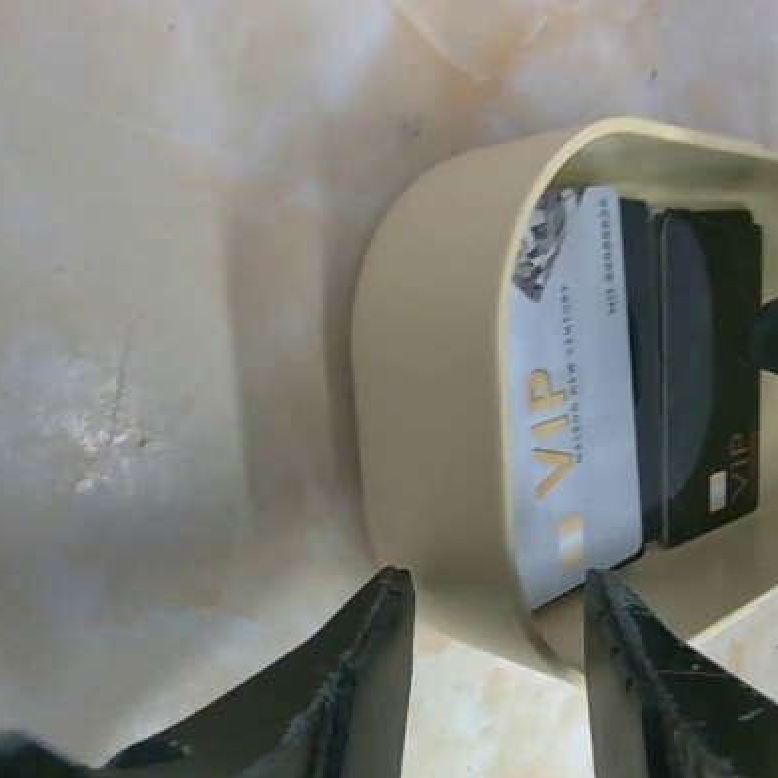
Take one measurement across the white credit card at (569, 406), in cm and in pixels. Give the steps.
Actual size ≈ 8.5 cm
Edge pixels: (556, 190), (581, 584)
Size in pixels = √((581 - 556)² + (584 - 190)²) = 395 px
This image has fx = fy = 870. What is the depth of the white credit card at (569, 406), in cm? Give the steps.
Depth = focal length · actual size / size in pixels = 870 · 8.5 / 395 = 18.7 cm
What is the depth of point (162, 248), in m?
0.132
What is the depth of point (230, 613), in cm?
14.8
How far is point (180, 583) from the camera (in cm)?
14.0
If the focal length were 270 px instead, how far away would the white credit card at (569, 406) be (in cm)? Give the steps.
Depth = focal length · actual size / size in pixels = 270 · 8.5 / 395 = 5.8 cm
